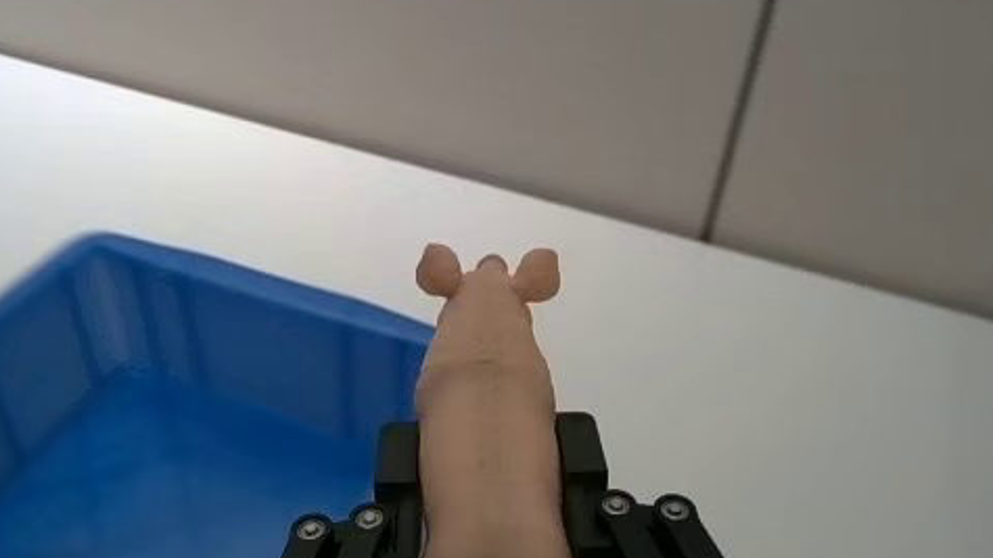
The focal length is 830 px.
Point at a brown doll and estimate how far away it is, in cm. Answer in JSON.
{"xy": [496, 552], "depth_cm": 14.0}
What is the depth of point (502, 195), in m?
0.518
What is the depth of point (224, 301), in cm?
32.8
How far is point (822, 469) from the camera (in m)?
0.362
